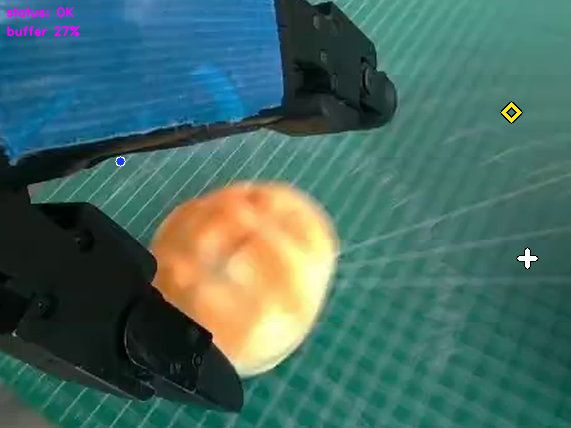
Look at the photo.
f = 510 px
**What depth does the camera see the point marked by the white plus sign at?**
21.4 centimeters, roughly.

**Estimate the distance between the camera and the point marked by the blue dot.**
The camera is 26.8 centimeters from the point marked by the blue dot.

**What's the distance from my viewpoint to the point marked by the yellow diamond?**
Close to 26.1 centimeters.

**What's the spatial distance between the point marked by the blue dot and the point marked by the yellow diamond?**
Best guess: 20.7 centimeters.

